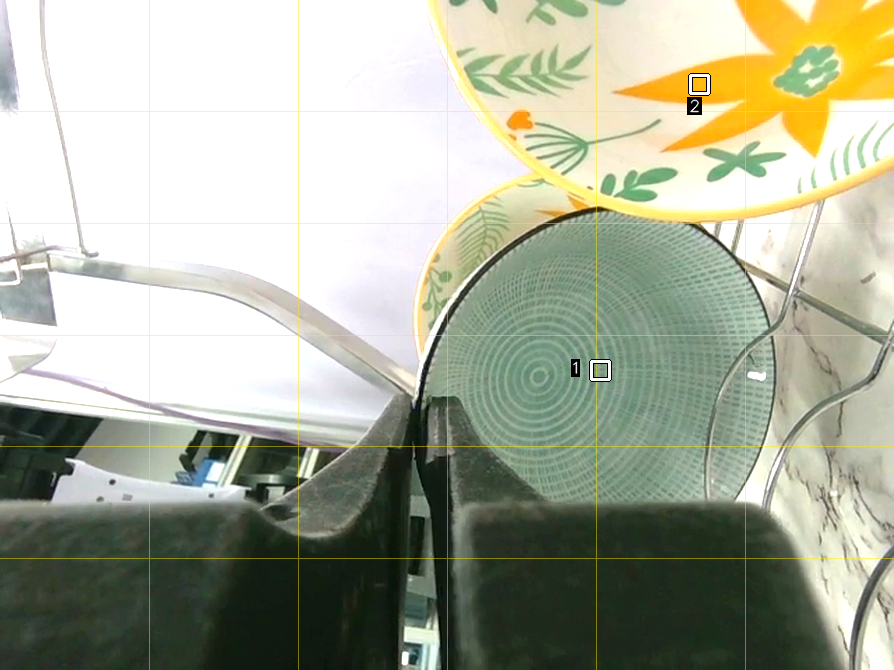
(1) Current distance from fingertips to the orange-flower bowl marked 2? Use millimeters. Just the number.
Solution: 110
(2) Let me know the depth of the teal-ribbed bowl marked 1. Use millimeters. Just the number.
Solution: 173
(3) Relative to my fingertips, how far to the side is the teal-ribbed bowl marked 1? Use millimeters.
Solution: right 55
